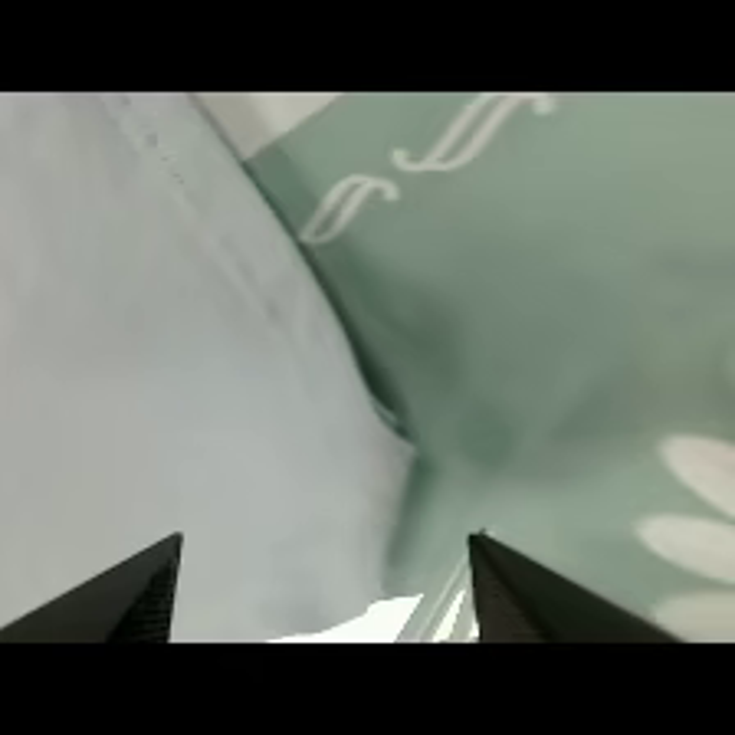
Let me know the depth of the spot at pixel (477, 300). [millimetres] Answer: Looks like 174mm.
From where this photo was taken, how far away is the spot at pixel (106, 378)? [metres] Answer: The depth is 0.254m.
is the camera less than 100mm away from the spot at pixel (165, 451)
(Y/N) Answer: N
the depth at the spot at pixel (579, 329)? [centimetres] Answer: Its depth is about 16.5cm.
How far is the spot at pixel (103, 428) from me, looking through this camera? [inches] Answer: 10.4in or so.
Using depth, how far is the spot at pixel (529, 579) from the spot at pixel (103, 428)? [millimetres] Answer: That's roughly 161mm.
